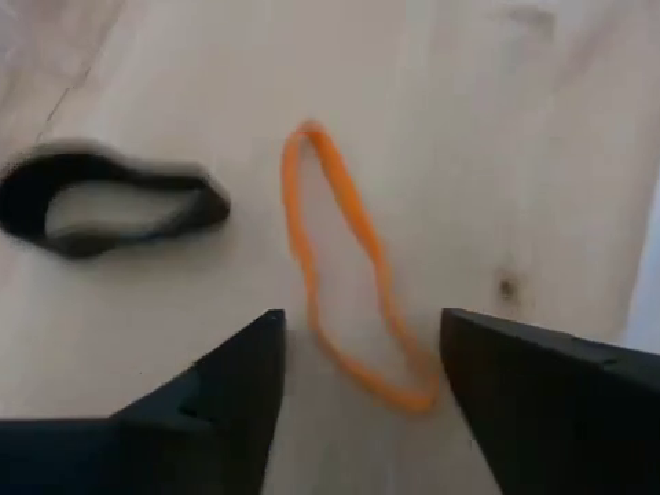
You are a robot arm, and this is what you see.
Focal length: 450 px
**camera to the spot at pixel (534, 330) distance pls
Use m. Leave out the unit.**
0.081

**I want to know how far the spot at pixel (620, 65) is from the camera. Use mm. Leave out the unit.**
143

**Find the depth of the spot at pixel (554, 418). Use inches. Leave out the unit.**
2.7

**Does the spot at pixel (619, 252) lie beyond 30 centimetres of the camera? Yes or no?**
no

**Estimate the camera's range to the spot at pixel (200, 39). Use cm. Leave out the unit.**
14.5

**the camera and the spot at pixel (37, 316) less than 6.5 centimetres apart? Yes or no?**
no

